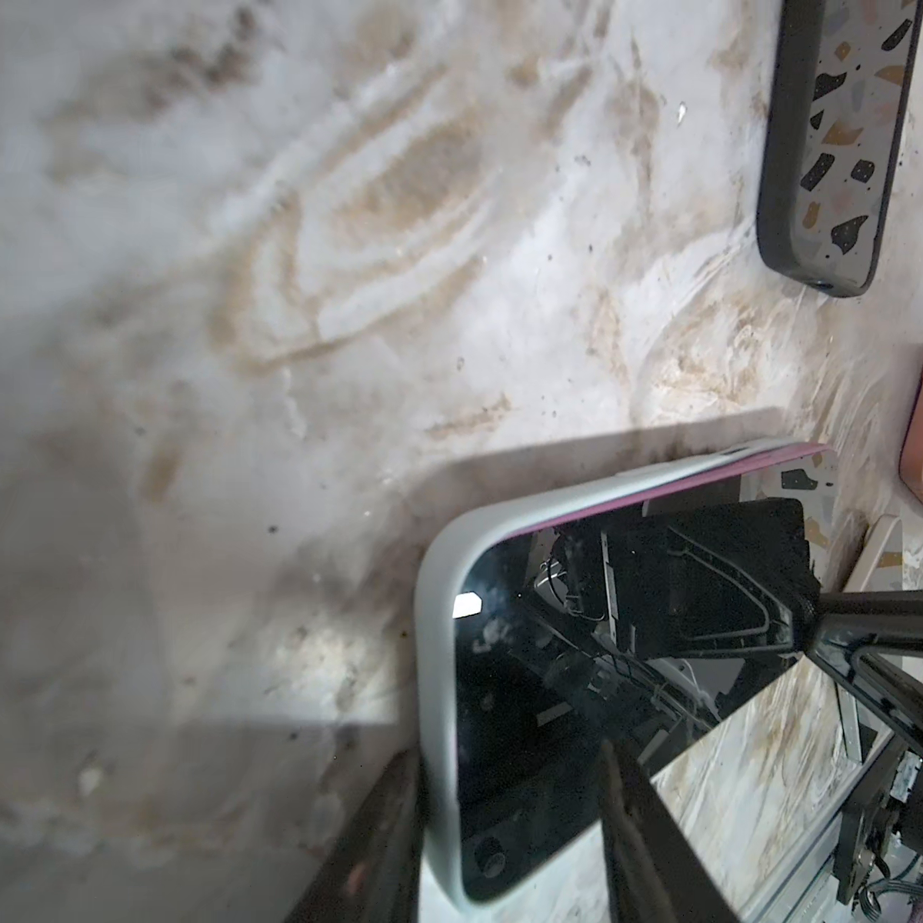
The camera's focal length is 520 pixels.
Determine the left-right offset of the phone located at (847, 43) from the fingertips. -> In the left-right direction, the phone located at (847, 43) is displaced from the claw by 0.095 m right.
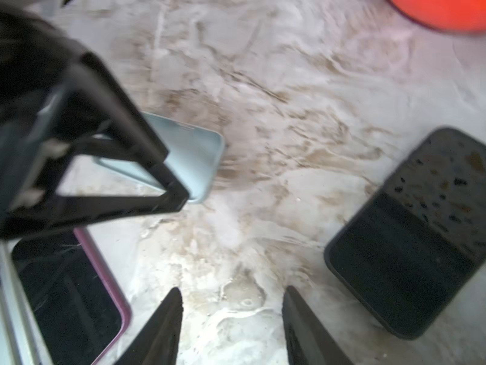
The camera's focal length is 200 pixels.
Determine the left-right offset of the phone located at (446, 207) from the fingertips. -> In the left-right direction, the phone located at (446, 207) is displaced from the claw by 0.162 m right.
